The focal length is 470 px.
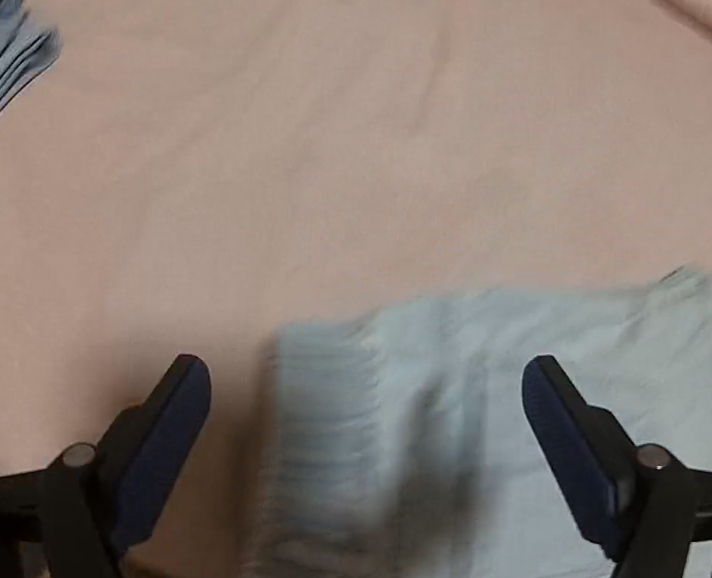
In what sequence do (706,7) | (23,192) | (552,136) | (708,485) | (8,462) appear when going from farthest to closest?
(706,7), (552,136), (23,192), (8,462), (708,485)

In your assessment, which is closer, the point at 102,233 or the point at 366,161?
the point at 102,233

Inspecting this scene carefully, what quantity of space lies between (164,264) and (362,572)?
160 millimetres

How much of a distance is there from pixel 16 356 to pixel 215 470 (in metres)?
0.11

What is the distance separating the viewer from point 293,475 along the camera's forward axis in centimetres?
17.5

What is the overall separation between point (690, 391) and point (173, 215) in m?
0.31

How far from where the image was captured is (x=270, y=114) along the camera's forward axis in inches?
9.84

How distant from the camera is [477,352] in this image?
0.21 metres

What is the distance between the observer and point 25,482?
0.209 ft

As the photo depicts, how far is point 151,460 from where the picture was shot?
77 mm

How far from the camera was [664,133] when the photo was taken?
321 mm

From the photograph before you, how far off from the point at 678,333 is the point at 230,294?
0.26 m

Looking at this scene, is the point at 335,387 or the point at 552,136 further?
the point at 552,136

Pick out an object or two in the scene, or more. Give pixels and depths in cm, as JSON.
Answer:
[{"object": "pale-blue pants", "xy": [483, 424], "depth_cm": 19.3}]

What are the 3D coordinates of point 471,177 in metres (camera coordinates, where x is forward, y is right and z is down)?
(0.257, 0.067, -0.064)

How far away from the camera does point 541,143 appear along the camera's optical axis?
28.1cm

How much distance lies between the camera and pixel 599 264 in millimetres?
249

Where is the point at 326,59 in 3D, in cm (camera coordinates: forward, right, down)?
(27.7, -2.0, -14.9)
